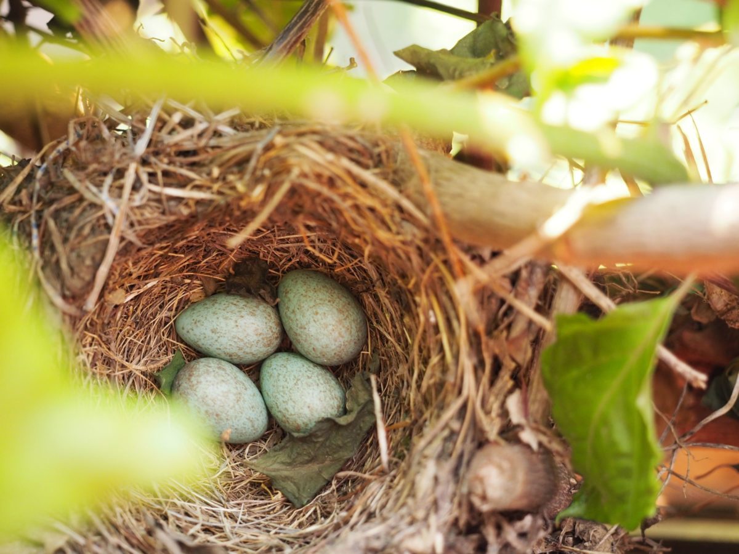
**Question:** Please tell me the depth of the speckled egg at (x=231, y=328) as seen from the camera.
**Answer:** I'd say 25.9 centimetres.

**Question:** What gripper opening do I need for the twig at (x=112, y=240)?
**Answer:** 0.3 centimetres, roughly.

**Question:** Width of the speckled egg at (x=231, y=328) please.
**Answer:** Maybe 1.9 centimetres.

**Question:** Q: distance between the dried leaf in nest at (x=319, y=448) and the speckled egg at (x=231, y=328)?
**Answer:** About 4.2 centimetres apart.

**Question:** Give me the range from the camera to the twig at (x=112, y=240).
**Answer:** Roughly 20.6 centimetres from the viewpoint.

